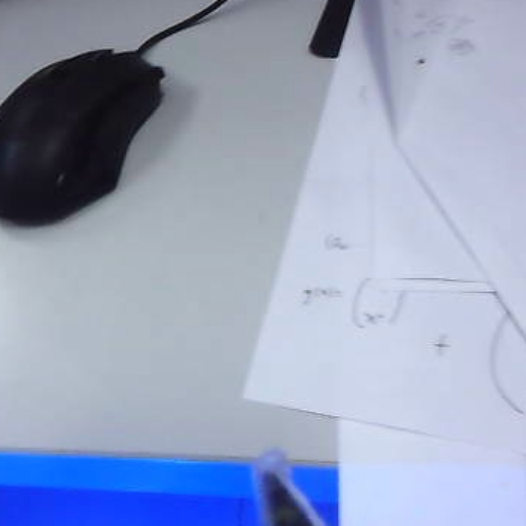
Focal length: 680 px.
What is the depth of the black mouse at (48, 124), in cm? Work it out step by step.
True span ≈ 6.2 cm
Opposite edges: (4, 101), (122, 164)
Apparent span = sqrt((122 - 4)^2 + (164 - 101)^2) = 134 px
Depth = focal length * true span / apparent span = 680 * 6.2 / 134 = 31.5 cm
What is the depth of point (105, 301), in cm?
26.3
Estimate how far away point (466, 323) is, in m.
0.229
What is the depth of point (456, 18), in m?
0.361
